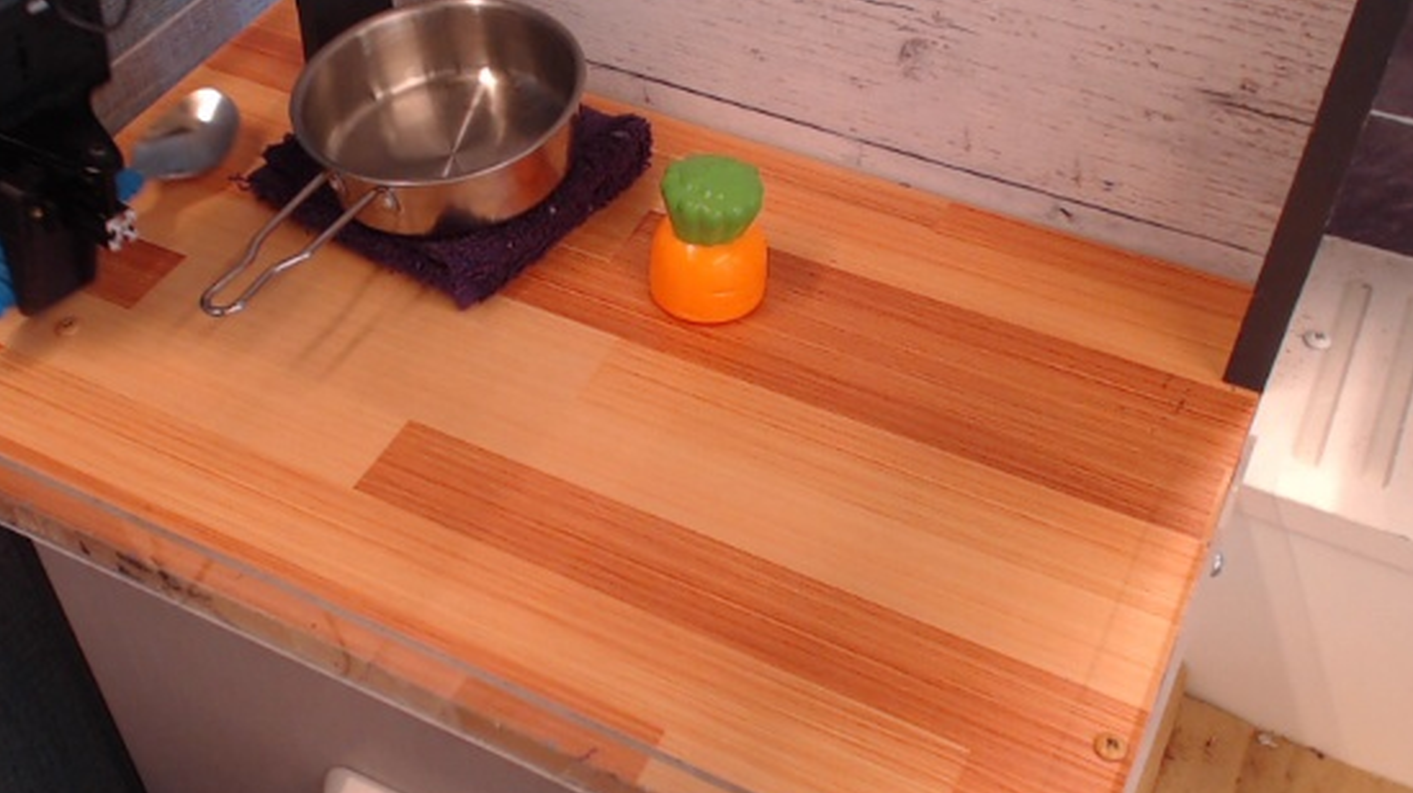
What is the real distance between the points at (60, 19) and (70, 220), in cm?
5.8
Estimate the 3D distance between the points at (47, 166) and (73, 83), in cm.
2.8
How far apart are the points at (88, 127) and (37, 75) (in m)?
0.021
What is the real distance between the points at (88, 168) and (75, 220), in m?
0.025
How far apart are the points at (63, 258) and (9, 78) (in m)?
0.063
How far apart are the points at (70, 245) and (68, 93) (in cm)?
4.9
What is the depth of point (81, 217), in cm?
45.6
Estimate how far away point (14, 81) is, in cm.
44.7
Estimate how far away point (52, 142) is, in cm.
44.6
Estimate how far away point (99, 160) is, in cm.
44.2
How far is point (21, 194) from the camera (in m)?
0.452
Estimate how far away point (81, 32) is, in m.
0.460
